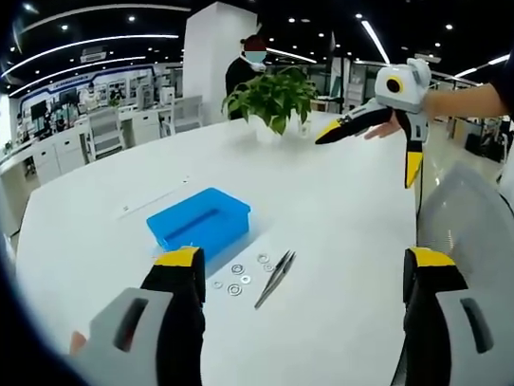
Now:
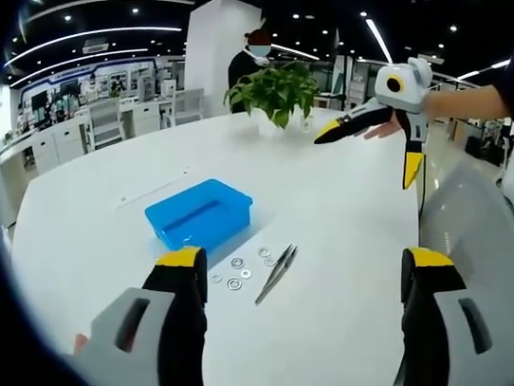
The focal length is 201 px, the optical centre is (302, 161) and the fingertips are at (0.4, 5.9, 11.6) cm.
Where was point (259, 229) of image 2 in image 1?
[258, 235]
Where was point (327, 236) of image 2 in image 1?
[325, 241]
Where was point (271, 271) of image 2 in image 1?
[270, 276]
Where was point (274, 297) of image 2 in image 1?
[273, 301]
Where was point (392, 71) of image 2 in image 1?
[391, 72]
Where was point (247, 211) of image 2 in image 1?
[246, 219]
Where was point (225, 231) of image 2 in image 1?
[224, 239]
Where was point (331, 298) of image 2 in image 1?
[329, 301]
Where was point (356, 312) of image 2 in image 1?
[353, 315]
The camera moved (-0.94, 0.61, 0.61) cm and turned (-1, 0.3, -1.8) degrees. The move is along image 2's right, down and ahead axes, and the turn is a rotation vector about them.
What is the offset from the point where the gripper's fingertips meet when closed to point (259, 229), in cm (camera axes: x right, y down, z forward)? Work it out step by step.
In image 1: (258, 235)
Lens distortion: small
Without the rotation = (258, 235) rotated by (1, -0.3, 1.8) degrees = (255, 230)
Shift in x = 255 - 259 = -4 px, too small to triangulate
Depth by eye ≈ 33.9 cm
Right of the camera ≈ -7.8 cm
Down from the camera ≈ 12.0 cm
Offset = (right, down, depth) - fingertips = (-7.8, 12.0, 33.9) - (0.4, 5.9, 11.6) = (-8.2, 6.1, 22.3) cm
Between the fingers? no
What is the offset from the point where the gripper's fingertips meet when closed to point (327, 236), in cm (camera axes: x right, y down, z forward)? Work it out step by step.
In image 1: (325, 241)
Lens distortion: small
Without the rotation = (325, 241) rotated by (1, -0.3, 1.8) degrees = (321, 238)
Shift in x = 321 - 327 = -6 px, too small to triangulate
Depth by eye ≈ 33.6 cm
Right of the camera ≈ 4.4 cm
Down from the camera ≈ 13.2 cm
Offset = (right, down, depth) - fingertips = (4.4, 13.2, 33.6) - (0.4, 5.9, 11.6) = (4.0, 7.3, 22.0) cm
Between the fingers? no
